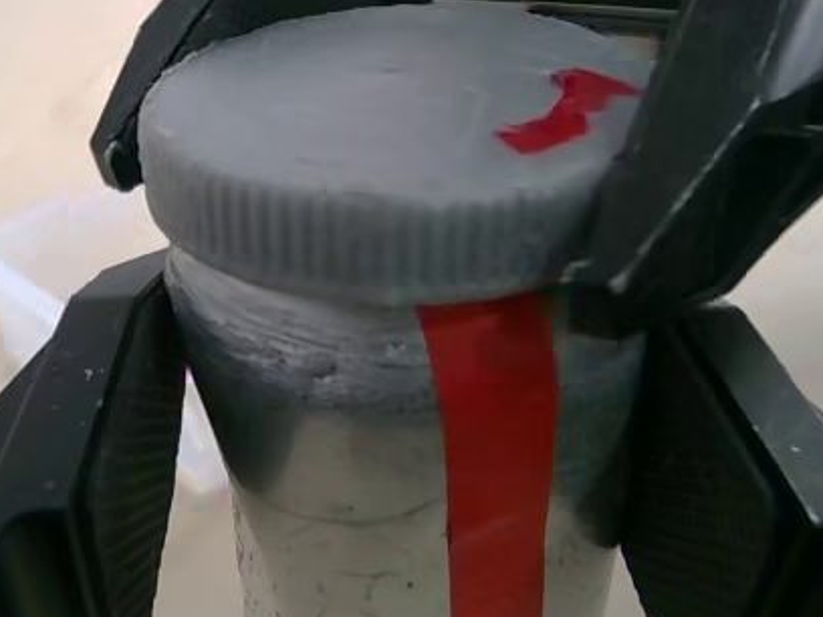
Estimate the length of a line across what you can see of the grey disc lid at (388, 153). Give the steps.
Physical size ≈ 4.1 cm
Edges: (142, 153), (616, 153)
Apparent size = 616 − 142 = 474 px
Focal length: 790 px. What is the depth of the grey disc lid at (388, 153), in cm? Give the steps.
Depth = focal length × physical size ÷ apparent size = 790 × 4.1 ÷ 474 = 6.8 cm
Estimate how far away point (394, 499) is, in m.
0.07
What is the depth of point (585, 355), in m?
0.07
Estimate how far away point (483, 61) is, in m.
0.08
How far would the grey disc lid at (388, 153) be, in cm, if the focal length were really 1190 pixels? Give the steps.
Depth = focal length × physical size ÷ apparent size = 1190 × 4.1 ÷ 474 = 10.3 cm
